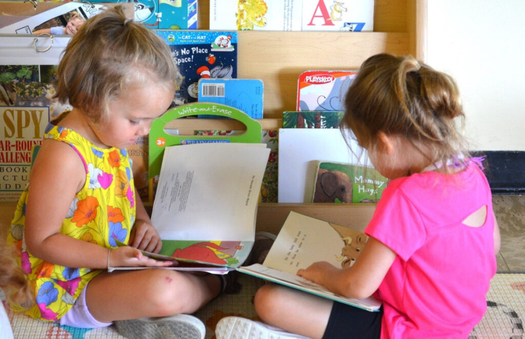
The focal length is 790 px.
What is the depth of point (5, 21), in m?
1.573
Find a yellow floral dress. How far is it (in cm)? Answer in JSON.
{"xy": [80, 221], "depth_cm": 130.7}
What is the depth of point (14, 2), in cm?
157.8
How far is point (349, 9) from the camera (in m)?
1.626
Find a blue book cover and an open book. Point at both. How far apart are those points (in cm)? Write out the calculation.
Blue book cover: pixel (200, 58), depth ≈ 160.7 cm
Open book: pixel (207, 205), depth ≈ 148.8 cm
Difference across the image ≈ 29.3 cm
Depth difference = 160.7 − 148.8 = 11.9 cm
Total distance = √(difference across the image² + depth difference²) = √(29.3² + 11.9²) = 31.6 cm
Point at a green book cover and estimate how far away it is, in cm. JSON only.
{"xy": [347, 183], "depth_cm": 160.1}
